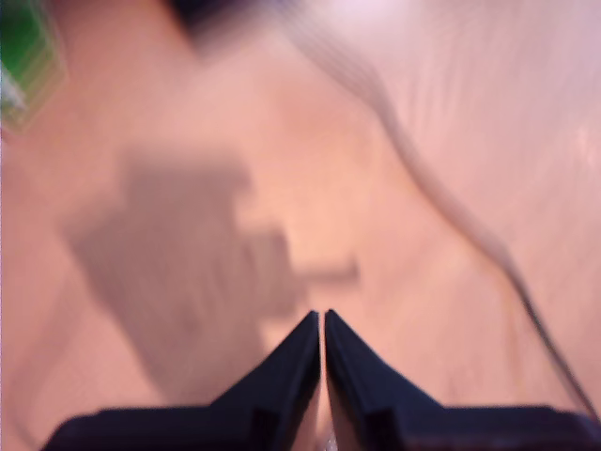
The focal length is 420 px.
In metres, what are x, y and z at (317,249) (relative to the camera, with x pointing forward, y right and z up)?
(0.323, 0.005, -0.012)

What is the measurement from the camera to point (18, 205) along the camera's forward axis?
306mm

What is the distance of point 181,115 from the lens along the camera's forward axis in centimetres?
32.5

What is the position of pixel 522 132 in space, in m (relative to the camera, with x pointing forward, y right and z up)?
(0.351, 0.174, 0.084)

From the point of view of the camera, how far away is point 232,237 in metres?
0.32

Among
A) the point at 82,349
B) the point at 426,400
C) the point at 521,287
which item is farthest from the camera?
the point at 521,287

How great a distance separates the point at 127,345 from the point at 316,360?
232 mm

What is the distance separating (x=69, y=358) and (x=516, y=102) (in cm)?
39.4

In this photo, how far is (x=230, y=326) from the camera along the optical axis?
309 mm

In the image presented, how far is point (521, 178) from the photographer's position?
347mm

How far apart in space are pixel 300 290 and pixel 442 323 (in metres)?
0.11

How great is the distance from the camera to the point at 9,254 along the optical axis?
301 millimetres

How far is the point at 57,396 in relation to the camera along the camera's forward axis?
291mm

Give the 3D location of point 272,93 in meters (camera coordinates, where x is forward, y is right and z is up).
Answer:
(0.334, -0.030, 0.111)

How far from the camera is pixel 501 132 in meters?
0.35

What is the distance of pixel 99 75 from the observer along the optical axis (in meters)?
0.32

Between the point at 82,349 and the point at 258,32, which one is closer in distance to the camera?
the point at 82,349

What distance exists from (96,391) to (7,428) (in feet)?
0.20

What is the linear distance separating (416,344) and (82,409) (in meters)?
0.24

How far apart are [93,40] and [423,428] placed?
36.7 centimetres

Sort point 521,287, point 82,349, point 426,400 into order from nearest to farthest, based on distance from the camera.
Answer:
1. point 426,400
2. point 82,349
3. point 521,287

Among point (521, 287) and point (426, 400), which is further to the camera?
point (521, 287)

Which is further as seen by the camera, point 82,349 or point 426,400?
point 82,349
